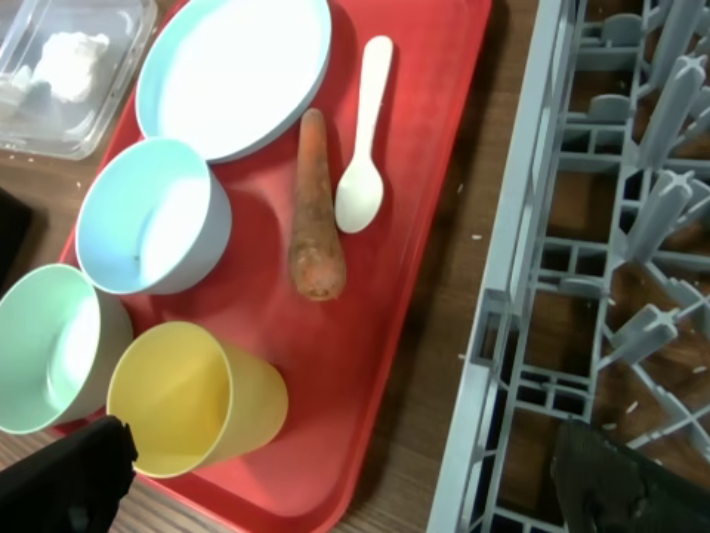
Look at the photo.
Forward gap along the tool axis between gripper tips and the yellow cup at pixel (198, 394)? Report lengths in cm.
The yellow cup at pixel (198, 394) is 16.5 cm ahead.
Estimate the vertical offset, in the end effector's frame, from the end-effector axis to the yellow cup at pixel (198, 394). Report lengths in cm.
The up/down offset of the yellow cup at pixel (198, 394) from the tool axis, in the gripper's own frame, is 12.5 cm down.
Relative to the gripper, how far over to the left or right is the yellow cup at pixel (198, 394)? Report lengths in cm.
My estimate is 8.9 cm to the left.
